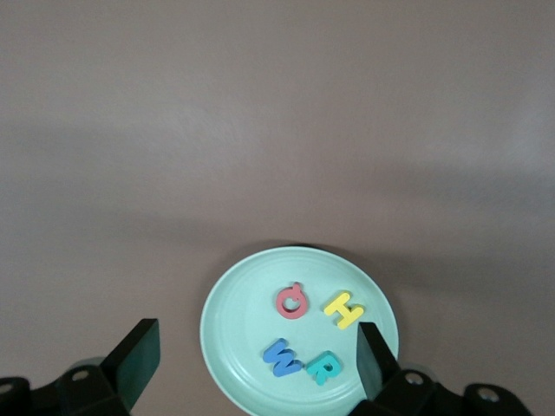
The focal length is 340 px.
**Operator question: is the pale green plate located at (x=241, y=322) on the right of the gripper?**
no

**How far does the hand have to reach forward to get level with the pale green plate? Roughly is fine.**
19 cm

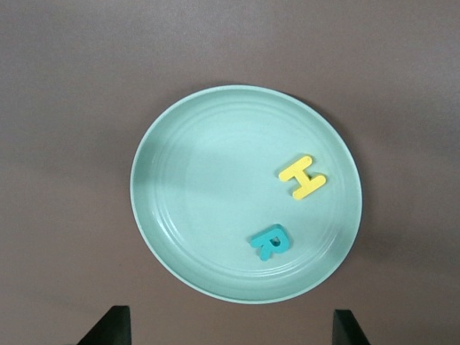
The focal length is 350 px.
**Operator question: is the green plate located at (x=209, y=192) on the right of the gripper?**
no

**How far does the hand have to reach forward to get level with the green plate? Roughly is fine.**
16 cm

